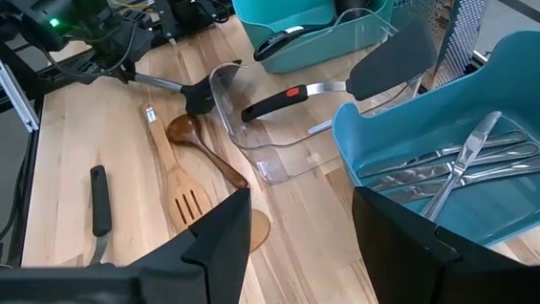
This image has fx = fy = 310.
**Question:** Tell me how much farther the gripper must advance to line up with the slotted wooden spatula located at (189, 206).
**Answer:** about 28.0cm

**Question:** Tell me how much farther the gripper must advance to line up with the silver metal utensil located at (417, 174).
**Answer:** about 26.1cm

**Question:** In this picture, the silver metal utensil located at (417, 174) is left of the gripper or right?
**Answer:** right

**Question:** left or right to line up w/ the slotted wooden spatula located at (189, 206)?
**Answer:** left

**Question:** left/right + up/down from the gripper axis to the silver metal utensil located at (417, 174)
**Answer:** 16.7cm to the right / 11.8cm down

